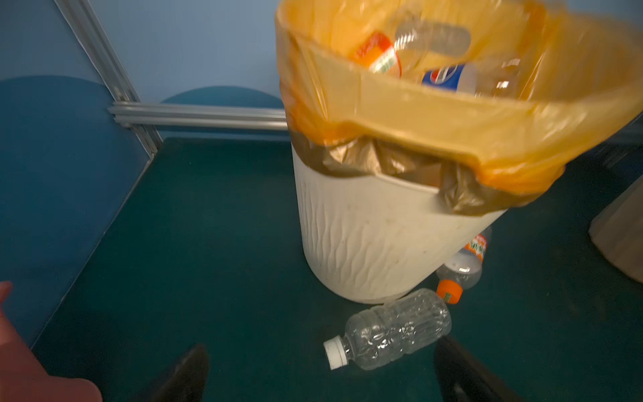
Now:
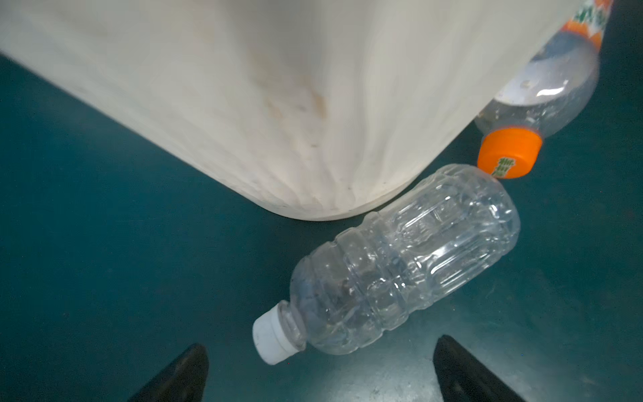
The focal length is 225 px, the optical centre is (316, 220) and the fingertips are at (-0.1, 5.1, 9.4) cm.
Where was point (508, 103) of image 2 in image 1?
[449, 268]
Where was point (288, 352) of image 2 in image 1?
[342, 364]
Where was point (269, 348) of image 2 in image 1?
[334, 359]
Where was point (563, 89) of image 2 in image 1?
[468, 271]
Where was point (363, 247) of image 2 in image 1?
[386, 317]
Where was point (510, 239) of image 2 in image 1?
[447, 325]
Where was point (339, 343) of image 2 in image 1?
[369, 360]
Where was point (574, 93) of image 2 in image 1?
[473, 274]
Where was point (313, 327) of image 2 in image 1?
[358, 349]
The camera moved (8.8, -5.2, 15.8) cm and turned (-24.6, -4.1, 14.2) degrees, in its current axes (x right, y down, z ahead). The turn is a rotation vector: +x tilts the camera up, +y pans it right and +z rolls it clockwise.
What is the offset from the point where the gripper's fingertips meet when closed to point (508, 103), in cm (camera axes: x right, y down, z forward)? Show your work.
Match in image 1: (449, 268)
Lens distortion: small
With the camera's turn undone = (449, 268) rotated by (24.6, 4.1, -14.2) degrees = (473, 131)
Disparity in x = 473 − 508 = -35 px
Pixels from centre = 473 − 316 = 157 px
Depth = (focal length × move right − pixels from centre × move ahead) / disparity = (225 × 8.8 − 157 × 15.8) / (-35) = (1980 − 2480.6) / (-35) = -500.6 / (-35) = 14.3 cm
Right of the camera ≈ 12.2 cm
Down from the camera ≈ -7.0 cm
Offset = (right, down, depth) − fingertips = (12.2, -7.0, 14.3) − (-0.1, 5.1, 9.4) = (12.3, -12.1, 4.9) cm
Between the fingers? no
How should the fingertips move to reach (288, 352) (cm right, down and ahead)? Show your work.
Match in image 1: (342, 364)
Lens distortion: small
With the camera's turn undone = (342, 364) rotated by (24.6, 4.1, -14.2) degrees = (373, 243)
Disparity in y = 243 − 352 = -109 px
Pixels from centre = 243 − 220 = 23 px
Depth = (focal length × move down − pixels from centre × move ahead) / disparity = (225 × (-5.2) − 23 × 15.8) / (-109) = (-1170 − 363.4) / (-109) = -1533.4 / (-109) = 14.1 cm
Right of the camera ≈ -1.7 cm
Down from the camera ≈ 7.7 cm
Offset = (right, down, depth) − fingertips = (-1.7, 7.7, 14.1) − (-0.1, 5.1, 9.4) = (-1.6, 2.6, 4.7) cm
Between the fingers? no
